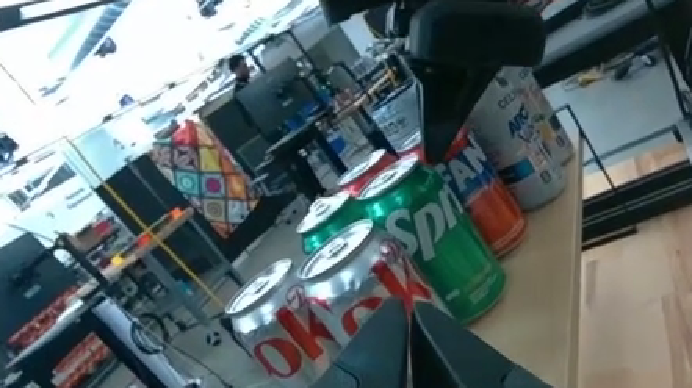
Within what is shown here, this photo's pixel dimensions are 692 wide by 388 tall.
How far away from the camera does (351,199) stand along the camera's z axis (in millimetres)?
396

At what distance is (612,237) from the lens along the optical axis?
0.603 meters

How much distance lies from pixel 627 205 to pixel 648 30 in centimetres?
40.9

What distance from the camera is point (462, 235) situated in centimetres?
35.8

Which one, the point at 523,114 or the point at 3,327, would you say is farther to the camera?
the point at 3,327

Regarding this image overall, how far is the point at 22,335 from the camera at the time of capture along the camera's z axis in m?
2.727

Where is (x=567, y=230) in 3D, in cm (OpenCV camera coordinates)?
(17.6, 2.9, 39.6)

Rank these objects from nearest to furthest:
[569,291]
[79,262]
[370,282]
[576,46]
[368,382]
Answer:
[368,382], [370,282], [569,291], [576,46], [79,262]

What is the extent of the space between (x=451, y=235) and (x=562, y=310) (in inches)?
3.45

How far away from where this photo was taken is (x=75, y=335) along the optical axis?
9.692 feet

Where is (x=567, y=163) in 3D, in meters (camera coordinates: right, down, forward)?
(0.218, -0.030, 0.495)

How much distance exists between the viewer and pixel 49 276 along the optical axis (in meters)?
2.998

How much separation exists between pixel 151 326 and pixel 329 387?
12.101ft

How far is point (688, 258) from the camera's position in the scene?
49.3 cm

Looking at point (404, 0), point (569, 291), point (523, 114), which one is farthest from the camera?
point (523, 114)

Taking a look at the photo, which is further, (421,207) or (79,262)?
(79,262)

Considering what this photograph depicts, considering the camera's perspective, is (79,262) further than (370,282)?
Yes

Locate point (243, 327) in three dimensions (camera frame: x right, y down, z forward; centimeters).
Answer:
(-6.5, 8.5, 31.6)

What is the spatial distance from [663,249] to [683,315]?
11.0 centimetres

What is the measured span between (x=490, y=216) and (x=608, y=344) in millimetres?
188

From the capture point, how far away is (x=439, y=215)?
0.349 m

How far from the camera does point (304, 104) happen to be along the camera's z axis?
4.123 metres

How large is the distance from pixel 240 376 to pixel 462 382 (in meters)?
3.409
